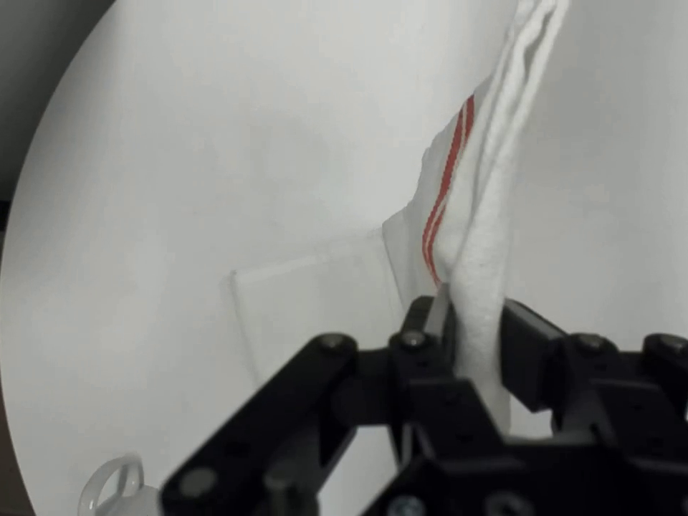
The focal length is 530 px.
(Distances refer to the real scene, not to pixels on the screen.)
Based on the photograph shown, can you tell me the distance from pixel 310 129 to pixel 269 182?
6.3cm

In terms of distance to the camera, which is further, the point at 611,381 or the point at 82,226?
the point at 82,226

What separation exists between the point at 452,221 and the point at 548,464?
0.09 meters

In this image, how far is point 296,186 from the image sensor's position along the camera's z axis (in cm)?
49.2

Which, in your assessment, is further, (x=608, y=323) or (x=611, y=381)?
(x=608, y=323)

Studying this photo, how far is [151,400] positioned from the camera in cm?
52.3

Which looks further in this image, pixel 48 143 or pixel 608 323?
pixel 48 143

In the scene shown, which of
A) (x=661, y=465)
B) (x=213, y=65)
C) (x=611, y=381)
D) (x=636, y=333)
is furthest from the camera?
(x=213, y=65)

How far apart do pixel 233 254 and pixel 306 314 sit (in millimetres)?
91

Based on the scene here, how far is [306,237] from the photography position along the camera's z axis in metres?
0.49

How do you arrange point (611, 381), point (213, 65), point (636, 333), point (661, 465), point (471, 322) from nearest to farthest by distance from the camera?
point (661, 465), point (611, 381), point (471, 322), point (636, 333), point (213, 65)

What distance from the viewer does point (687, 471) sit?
75 mm

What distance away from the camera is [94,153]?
1.738ft

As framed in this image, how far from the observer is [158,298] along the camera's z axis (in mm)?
520

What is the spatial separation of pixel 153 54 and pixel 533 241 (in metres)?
0.40

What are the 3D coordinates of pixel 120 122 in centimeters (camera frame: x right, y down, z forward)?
(-21.7, -13.3, 52.4)

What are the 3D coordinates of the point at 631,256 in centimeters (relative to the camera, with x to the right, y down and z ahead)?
(24.6, -0.2, 44.0)

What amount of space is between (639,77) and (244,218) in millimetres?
372

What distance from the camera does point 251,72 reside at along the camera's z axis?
0.50 metres

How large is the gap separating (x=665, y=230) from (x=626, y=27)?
0.18m

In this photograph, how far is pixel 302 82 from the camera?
19.35 inches

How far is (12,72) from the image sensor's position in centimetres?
49.9

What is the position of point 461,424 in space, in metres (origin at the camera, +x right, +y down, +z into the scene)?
(0.020, 0.029, 0.089)
